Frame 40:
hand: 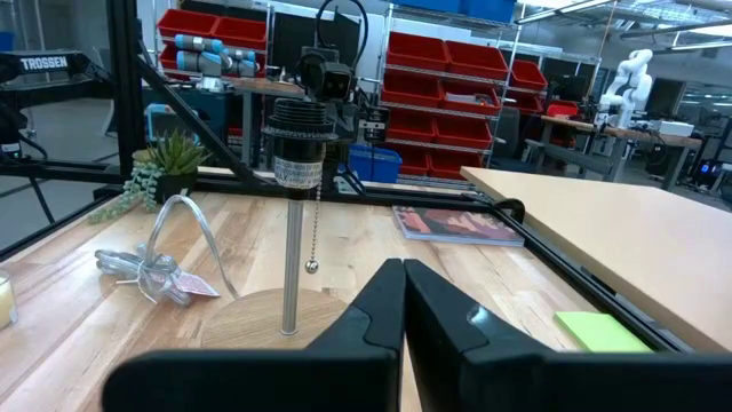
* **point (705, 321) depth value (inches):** 17
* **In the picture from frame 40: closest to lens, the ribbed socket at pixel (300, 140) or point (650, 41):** ribbed socket at pixel (300, 140)
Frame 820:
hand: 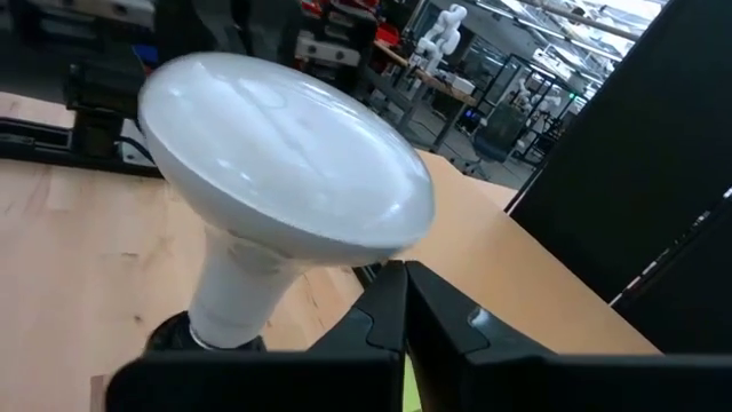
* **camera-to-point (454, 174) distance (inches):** 53
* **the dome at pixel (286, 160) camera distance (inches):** 4
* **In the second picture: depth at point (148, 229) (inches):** 19
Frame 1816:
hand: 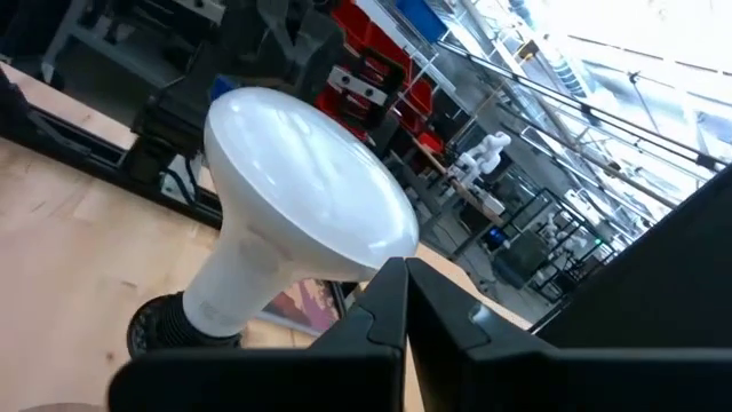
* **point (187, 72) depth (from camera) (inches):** 20
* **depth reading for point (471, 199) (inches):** 129
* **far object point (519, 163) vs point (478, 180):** point (519, 163)
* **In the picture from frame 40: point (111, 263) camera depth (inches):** 16
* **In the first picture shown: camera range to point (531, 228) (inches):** 30
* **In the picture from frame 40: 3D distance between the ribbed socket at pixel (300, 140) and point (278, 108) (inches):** 1
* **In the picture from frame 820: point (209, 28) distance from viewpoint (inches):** 7
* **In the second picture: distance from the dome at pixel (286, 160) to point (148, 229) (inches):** 18
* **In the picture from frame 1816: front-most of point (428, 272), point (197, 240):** point (428, 272)
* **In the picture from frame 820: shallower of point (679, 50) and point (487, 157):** point (679, 50)
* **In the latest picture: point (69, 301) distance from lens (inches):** 14
